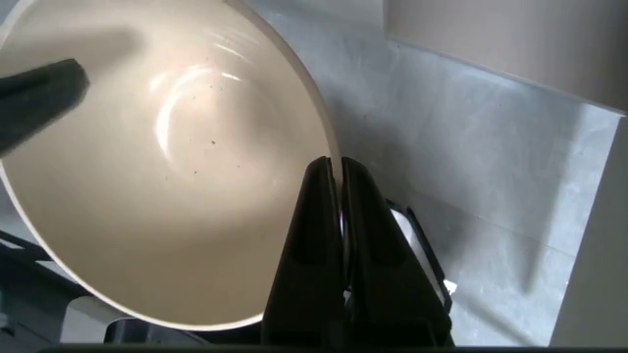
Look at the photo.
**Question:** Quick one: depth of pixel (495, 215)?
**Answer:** roughly 66.6 cm

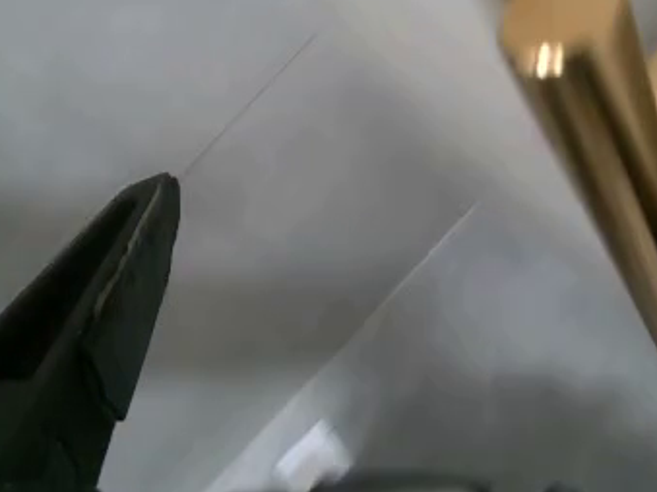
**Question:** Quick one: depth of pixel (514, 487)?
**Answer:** roughly 73.9 cm

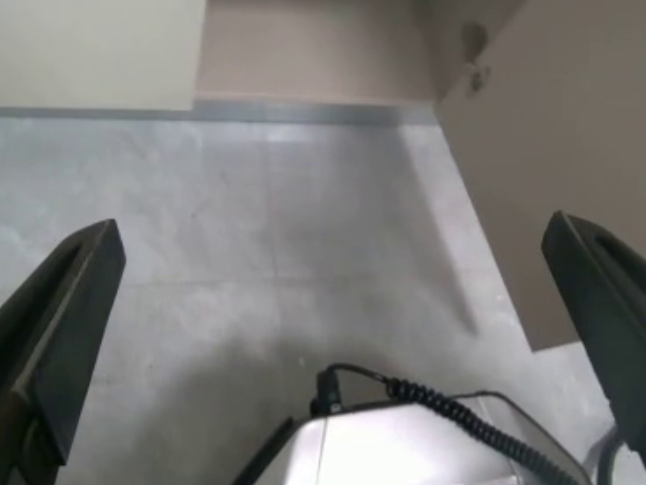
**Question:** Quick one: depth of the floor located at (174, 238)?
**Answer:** roughly 83.5 cm

